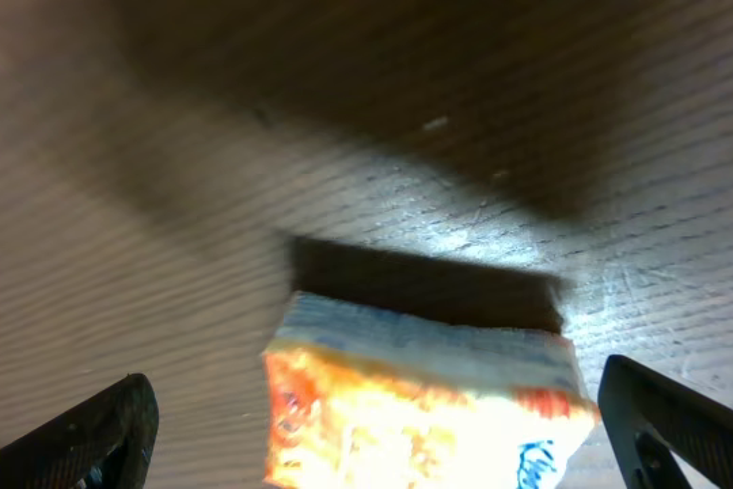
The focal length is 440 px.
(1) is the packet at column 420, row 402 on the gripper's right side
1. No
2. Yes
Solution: 2.
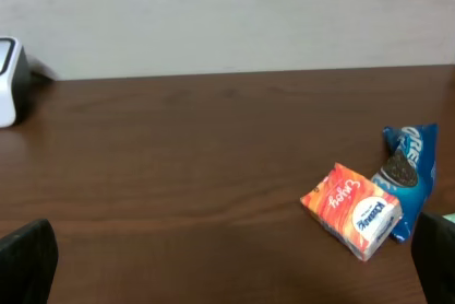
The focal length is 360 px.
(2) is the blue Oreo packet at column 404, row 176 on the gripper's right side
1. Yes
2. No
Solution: 1.
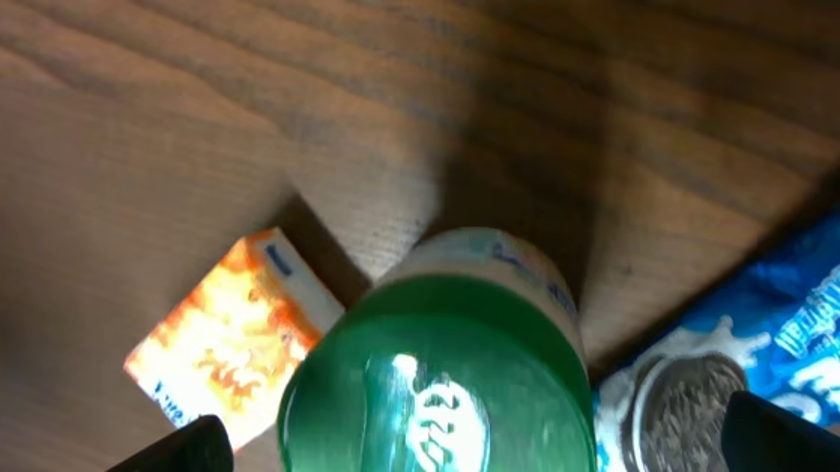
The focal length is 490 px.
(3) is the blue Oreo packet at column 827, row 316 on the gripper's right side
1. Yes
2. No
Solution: 1.
